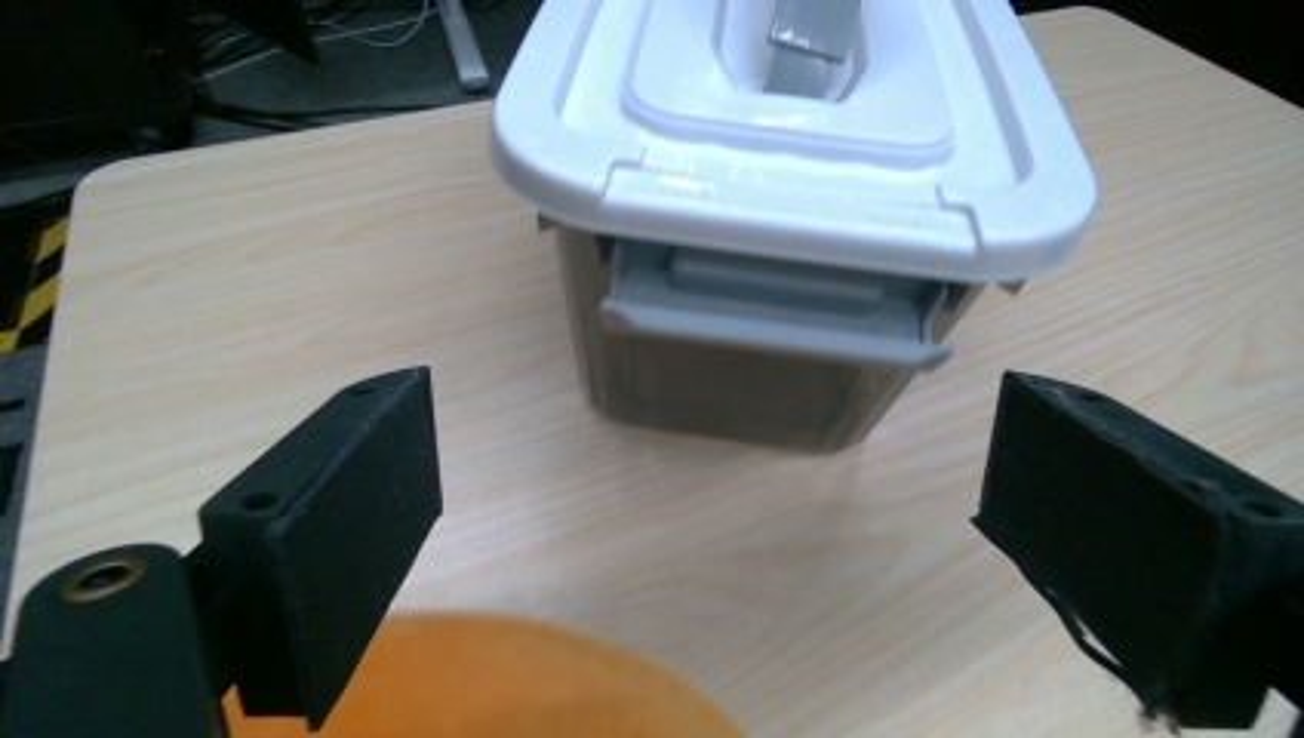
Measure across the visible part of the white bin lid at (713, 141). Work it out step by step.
Actual size ≈ 16.7 cm
Opposite edges: (493, 141), (1077, 141)
Apparent size = 1077 − 493 = 584 px
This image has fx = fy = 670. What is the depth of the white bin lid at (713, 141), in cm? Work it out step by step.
Depth = focal length × actual size / apparent size = 670 × 16.7 / 584 = 19.2 cm
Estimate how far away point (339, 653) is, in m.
0.071
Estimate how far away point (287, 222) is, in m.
0.354
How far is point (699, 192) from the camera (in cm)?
17.0
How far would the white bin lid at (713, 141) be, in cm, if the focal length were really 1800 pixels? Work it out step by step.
Depth = focal length × actual size / apparent size = 1800 × 16.7 / 584 = 51.5 cm
